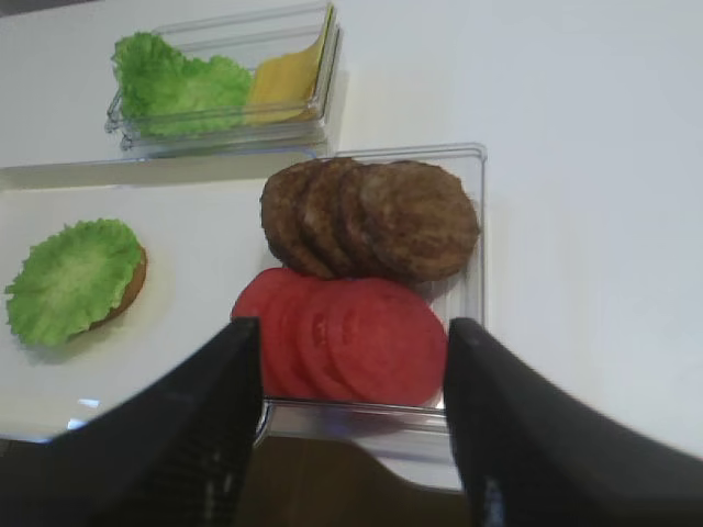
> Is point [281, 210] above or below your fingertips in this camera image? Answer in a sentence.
In the camera image, point [281, 210] is above the fingertips.
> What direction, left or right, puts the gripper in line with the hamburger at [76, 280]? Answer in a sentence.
The side of the gripper that the hamburger at [76, 280] is on is the left.
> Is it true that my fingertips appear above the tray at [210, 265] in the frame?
No.
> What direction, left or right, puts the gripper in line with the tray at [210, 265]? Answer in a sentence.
The side of the gripper that the tray at [210, 265] is on is the left.
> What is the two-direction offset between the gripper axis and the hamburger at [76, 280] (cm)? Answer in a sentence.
In the gripper's frame, pointing the fingers straight at the hamburger at [76, 280] calls for a shift of 22.2 cm to the left and 11.8 cm down.
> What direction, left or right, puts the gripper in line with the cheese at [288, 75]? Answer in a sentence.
The side of the gripper that the cheese at [288, 75] is on is the left.
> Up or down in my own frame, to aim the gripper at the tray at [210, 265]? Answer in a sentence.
For pointing at the tray at [210, 265], the required vertical shift in the gripper frame is down.
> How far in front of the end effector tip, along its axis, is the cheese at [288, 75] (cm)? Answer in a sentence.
Counting only the direction the gripper points, the cheese at [288, 75] is ahead of the jaw tips by 41.4 cm.
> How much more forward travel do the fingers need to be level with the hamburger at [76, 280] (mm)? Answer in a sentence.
Along the gripper's pointing direction, the hamburger at [76, 280] lies ahead of the fingertips by 292 mm.
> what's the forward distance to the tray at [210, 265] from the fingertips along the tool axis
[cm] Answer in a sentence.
The approach depth from the fingertips to the tray at [210, 265] is about 29.8 cm.
